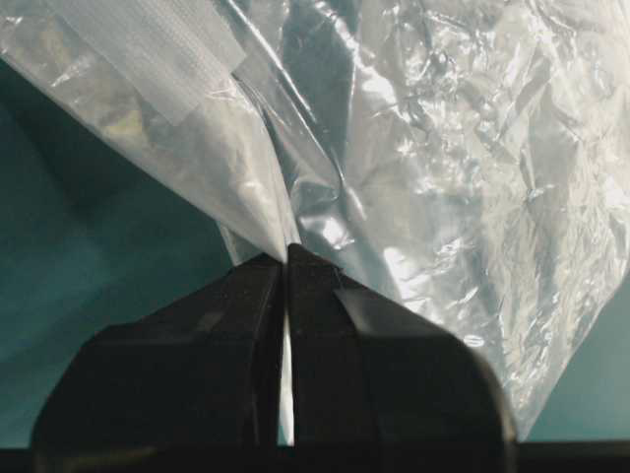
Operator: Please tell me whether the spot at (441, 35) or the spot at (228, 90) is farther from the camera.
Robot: The spot at (441, 35)
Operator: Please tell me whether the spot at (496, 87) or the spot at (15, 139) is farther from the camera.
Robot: The spot at (496, 87)
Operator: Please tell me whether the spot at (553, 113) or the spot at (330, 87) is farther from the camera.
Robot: The spot at (553, 113)
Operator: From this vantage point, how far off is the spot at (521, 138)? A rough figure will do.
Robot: Roughly 22 centimeters
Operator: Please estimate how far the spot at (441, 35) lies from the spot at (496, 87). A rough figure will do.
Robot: Roughly 3 centimeters
